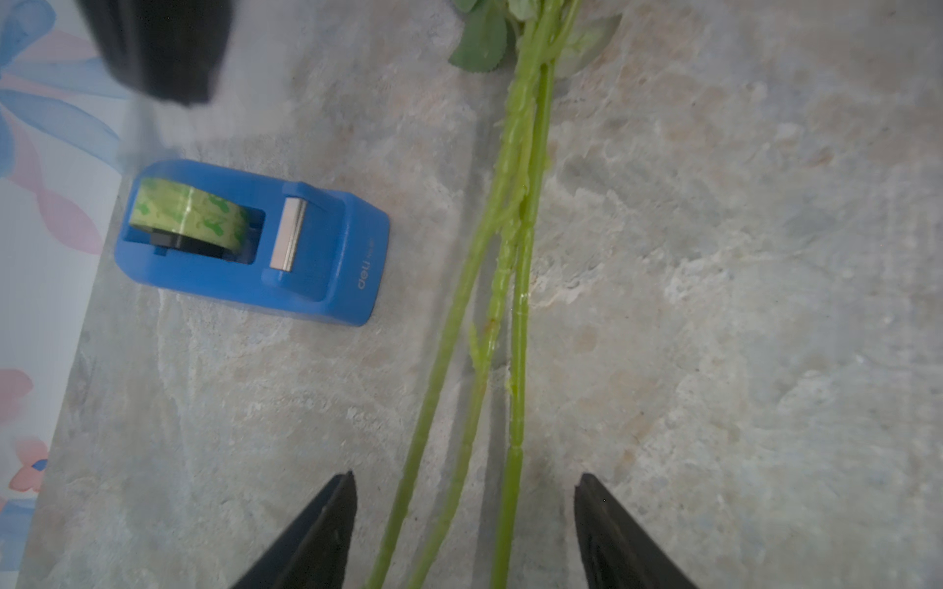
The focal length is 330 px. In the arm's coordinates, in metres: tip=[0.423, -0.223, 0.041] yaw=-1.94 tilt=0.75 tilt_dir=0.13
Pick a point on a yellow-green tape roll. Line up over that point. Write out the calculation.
Yellow-green tape roll: pixel (175, 207)
Where the gripper would land: (496, 461)
Gap right in the picture ≈ -0.107 m
Gap up in the picture ≈ 0.087 m
Picture right, in the arm's axes = (cos(yaw), sin(yaw)) = (cos(-1.94), sin(-1.94)) = (-0.361, -0.933)
Picture up, in the arm's axes = (-sin(yaw), cos(yaw)) = (0.933, -0.361)
Move = gap right · picture right + gap up · picture up = -0.107 · (-0.361, -0.933) + 0.087 · (0.933, -0.361) = (0.120, 0.068) m
New position = tip + move = (0.423, -0.223) + (0.120, 0.068) = (0.543, -0.155) m
Length of the move = √(0.120² + 0.068²) = 0.138 m
Lined up already (within 0.02 m)? 0.138 ≥ 0.02, so no
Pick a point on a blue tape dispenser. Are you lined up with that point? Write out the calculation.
Blue tape dispenser: pixel (243, 238)
Where the gripper would land: (496, 461)
Gap right in the picture ≈ -0.099 m
Gap up in the picture ≈ 0.082 m
Picture right, in the arm's axes = (cos(yaw), sin(yaw)) = (cos(-1.94), sin(-1.94)) = (-0.361, -0.933)
Picture up, in the arm's axes = (-sin(yaw), cos(yaw)) = (0.933, -0.361)
Move = gap right · picture right + gap up · picture up = -0.099 · (-0.361, -0.933) + 0.082 · (0.933, -0.361) = (0.112, 0.063) m
New position = tip + move = (0.423, -0.223) + (0.112, 0.063) = (0.535, -0.160) m
Length of the move = √(0.112² + 0.063²) = 0.129 m
Lined up (within 0.02 m)? 0.129 ≥ 0.02, so no
